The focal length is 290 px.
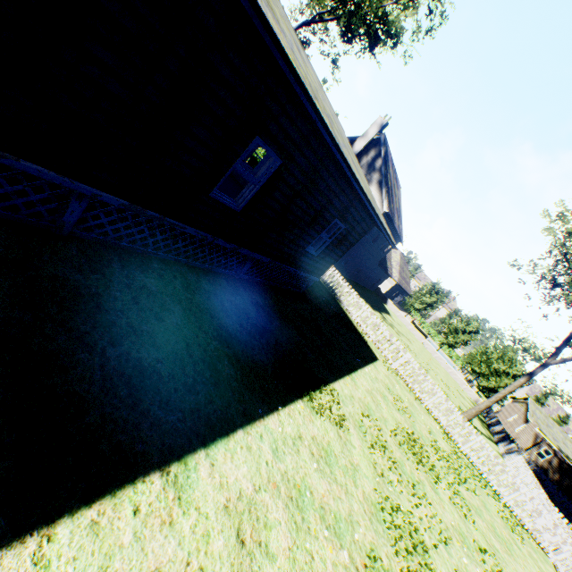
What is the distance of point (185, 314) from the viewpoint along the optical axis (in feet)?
19.8

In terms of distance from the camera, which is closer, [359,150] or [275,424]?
[275,424]

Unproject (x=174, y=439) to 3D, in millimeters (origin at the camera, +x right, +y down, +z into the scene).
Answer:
(-1522, 2097, 3912)

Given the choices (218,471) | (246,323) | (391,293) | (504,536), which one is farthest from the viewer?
(391,293)

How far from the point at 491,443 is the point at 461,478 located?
52.8 feet

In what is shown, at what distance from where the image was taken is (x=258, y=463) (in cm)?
466

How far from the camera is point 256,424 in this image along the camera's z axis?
5.26 metres

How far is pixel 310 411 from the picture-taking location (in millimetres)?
6906

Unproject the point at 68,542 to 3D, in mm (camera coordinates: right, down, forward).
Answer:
(-1919, 2265, 2521)

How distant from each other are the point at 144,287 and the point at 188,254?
1.91 metres

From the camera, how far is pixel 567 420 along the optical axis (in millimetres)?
68312

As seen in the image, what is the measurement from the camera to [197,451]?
4.02 meters

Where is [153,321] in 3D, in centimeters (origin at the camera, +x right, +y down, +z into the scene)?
(-241, 64, 520)

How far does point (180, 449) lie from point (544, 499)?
72.1ft

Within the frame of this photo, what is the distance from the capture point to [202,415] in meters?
4.53

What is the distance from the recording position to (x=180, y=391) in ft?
14.9

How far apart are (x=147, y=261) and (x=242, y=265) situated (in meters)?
3.29

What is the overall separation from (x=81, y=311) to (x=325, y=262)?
9652 mm

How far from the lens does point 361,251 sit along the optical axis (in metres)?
28.3

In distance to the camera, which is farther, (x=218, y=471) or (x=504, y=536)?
(x=504, y=536)

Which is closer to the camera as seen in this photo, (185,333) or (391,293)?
(185,333)

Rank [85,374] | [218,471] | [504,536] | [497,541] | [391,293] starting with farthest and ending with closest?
[391,293], [504,536], [497,541], [218,471], [85,374]

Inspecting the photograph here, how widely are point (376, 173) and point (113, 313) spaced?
2517 centimetres
